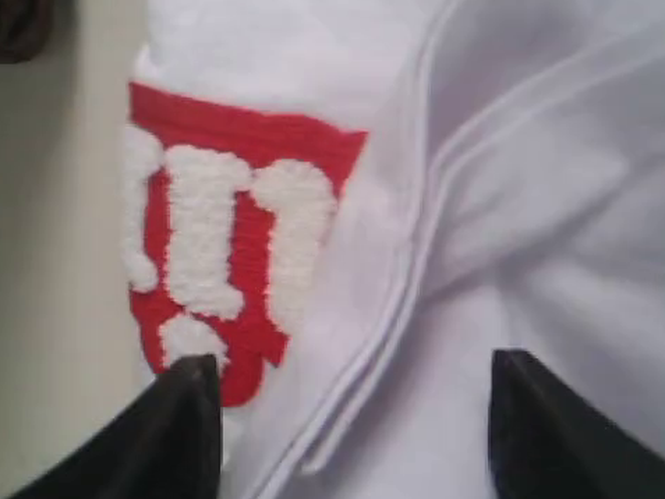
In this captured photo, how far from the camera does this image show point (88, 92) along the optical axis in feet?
0.819

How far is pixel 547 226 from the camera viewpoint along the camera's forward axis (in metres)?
0.167

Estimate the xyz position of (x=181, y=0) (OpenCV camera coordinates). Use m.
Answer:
(-0.046, -0.076, 0.209)

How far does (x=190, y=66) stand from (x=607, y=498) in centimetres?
17.4

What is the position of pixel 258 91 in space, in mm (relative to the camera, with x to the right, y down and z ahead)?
(-22, -47, 201)

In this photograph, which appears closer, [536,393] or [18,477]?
[536,393]

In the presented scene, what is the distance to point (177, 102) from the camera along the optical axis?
20.8 cm

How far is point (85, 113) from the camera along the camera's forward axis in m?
0.253

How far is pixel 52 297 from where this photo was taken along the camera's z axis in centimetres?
28.3

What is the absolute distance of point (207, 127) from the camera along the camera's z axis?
20.4 cm

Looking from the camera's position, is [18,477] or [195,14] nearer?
[195,14]

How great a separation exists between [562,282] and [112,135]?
6.53 inches

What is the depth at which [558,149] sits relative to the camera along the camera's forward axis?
0.545 ft

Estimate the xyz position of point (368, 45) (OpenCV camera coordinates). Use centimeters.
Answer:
(1.0, -5.8, 19.1)

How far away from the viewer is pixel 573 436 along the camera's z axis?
8.6 centimetres

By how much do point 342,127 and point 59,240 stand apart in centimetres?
14.0

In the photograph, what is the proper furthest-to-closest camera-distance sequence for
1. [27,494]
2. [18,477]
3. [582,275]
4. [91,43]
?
[18,477] → [91,43] → [582,275] → [27,494]

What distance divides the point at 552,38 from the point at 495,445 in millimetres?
102

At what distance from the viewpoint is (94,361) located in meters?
0.279

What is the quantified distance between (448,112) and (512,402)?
0.293 ft

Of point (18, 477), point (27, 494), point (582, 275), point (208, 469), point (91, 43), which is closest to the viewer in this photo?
point (27, 494)

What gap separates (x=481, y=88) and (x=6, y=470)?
27.5 cm

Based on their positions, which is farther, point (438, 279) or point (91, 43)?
point (91, 43)
